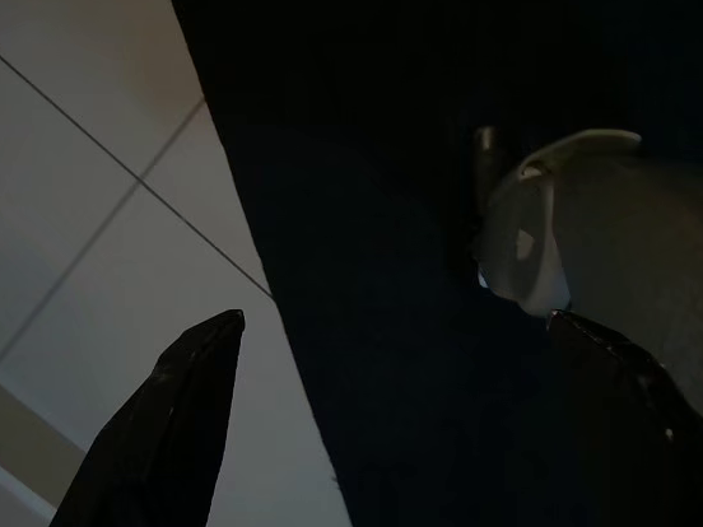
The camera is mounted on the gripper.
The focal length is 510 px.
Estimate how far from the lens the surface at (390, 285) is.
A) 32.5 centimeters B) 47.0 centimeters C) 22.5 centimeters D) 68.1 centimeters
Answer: D)
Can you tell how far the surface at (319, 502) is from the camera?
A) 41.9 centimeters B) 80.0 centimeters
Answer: B)
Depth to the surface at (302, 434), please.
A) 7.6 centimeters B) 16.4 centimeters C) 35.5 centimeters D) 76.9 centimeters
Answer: D)
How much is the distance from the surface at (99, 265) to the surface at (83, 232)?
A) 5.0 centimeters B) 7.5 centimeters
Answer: A)
